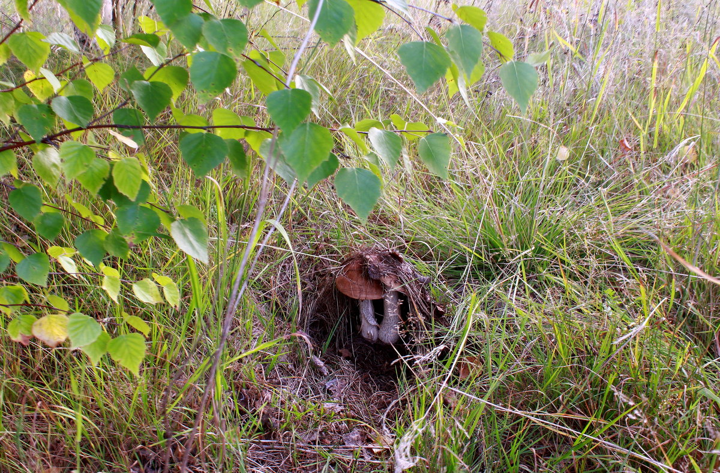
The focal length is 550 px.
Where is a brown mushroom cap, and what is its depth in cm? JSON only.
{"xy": [357, 283], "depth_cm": 98.5}
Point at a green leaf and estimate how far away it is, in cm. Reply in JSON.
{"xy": [306, 148], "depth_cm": 47.2}
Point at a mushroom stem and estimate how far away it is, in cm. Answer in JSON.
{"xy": [390, 318], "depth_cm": 100.9}
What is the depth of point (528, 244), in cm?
102.6
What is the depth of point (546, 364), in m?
0.793
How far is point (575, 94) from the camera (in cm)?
139.4
